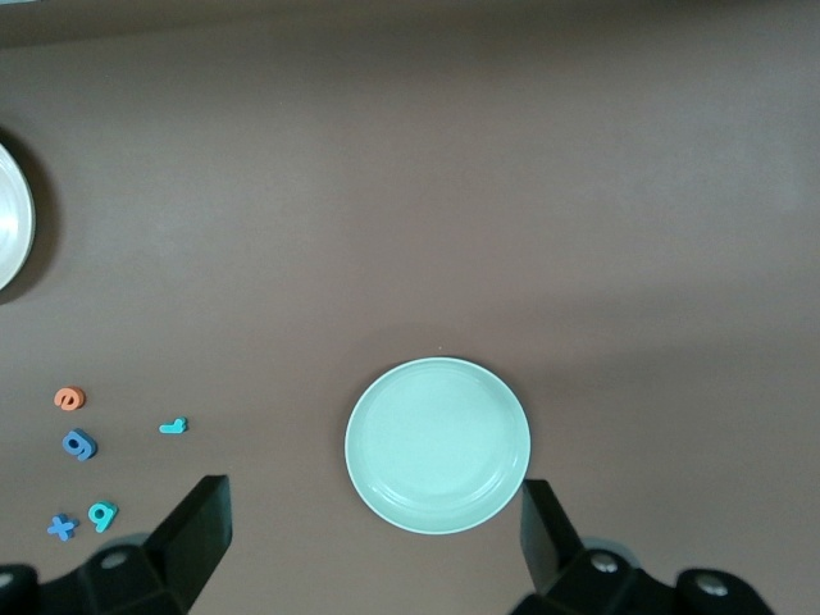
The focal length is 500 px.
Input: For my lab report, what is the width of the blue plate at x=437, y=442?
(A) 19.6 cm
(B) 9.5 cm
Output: A
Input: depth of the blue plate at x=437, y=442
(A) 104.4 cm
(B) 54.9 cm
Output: B
